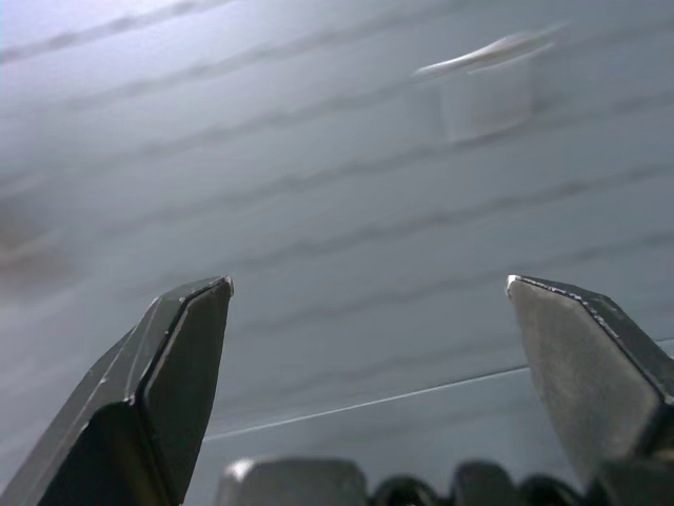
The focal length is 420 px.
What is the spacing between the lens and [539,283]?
9.2cm

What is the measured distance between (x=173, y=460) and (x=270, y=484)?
2.4cm

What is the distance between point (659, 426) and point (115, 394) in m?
0.079

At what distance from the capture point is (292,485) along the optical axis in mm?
53

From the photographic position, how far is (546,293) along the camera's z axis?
88 mm

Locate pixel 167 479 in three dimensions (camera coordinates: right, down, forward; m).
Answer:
(-0.027, 0.036, 0.067)

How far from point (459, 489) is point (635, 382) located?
33 millimetres

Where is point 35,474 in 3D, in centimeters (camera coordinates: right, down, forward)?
(-3.9, 2.9, 5.4)

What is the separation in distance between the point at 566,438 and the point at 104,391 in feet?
0.274

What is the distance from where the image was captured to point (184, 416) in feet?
0.239

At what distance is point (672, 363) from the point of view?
63mm

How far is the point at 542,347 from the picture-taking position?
0.089 m

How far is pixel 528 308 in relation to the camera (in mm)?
96

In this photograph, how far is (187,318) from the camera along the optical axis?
77mm

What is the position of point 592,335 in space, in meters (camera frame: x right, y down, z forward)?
(0.046, 0.014, 0.074)

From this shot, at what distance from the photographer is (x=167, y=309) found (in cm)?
7.7
